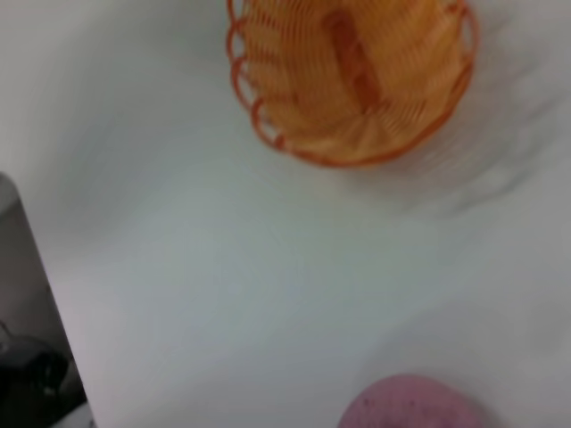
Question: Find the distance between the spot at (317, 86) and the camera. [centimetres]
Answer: I'd estimate 35.0 cm.

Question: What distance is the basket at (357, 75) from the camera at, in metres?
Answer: It's 0.344 m away.

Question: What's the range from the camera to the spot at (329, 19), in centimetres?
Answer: The depth is 36.1 cm.

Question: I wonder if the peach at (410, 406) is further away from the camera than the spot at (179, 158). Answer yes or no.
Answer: no

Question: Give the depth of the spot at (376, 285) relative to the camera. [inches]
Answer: 11.7 in or so.

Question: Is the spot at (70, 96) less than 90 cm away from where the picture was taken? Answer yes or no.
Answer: yes

